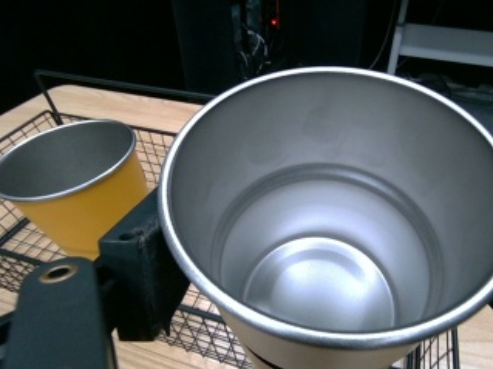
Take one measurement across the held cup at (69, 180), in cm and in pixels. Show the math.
Real span ≈ 8.5 cm
Edges: (35, 223), (118, 122)
Apparent span = √((118 − 35)² + (223 − 122)²) = 131 px
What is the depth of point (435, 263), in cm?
9.1
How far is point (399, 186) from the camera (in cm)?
10.0
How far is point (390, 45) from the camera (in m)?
1.882
